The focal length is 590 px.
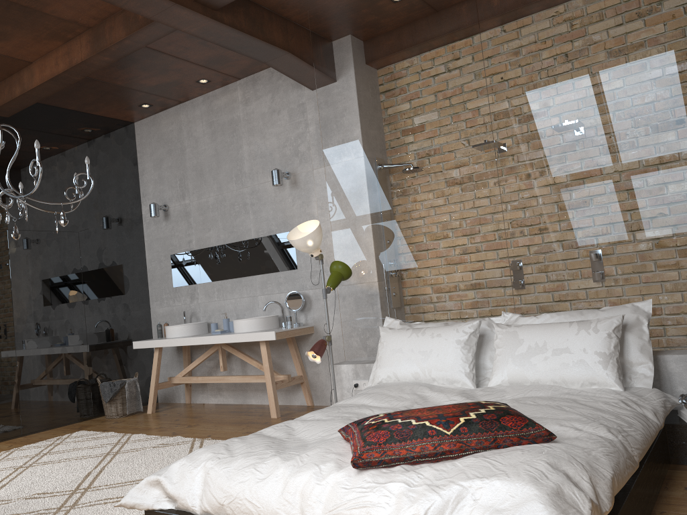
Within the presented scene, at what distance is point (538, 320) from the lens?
350 cm

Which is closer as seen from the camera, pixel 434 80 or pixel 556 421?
pixel 556 421

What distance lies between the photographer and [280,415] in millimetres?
5276

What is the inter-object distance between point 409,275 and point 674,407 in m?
1.92

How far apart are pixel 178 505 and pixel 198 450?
0.25m

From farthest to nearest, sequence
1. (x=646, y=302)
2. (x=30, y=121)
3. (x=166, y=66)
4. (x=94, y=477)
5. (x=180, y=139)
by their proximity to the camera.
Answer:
(x=180, y=139), (x=30, y=121), (x=166, y=66), (x=94, y=477), (x=646, y=302)

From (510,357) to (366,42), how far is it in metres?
2.65

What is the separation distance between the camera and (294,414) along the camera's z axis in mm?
5320

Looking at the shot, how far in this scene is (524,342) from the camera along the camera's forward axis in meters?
3.33

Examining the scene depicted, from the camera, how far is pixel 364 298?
460cm

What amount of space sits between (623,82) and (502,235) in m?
1.17

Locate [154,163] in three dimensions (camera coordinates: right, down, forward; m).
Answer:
(-2.22, -1.10, 6.99)

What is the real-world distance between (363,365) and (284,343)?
168cm

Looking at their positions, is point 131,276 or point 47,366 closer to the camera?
point 47,366

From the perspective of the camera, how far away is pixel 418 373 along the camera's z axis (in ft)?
11.9

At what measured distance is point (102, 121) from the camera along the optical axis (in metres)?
6.84

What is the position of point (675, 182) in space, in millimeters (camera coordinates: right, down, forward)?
(1899, -427, 3398)

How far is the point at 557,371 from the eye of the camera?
10.3 feet

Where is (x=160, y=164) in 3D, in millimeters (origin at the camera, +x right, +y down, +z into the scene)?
(-2139, -1083, 6937)

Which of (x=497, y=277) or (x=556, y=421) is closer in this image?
(x=556, y=421)

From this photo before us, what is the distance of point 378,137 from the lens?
178 inches

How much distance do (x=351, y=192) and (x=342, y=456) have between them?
2733mm

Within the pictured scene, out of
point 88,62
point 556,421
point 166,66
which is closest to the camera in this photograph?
point 556,421
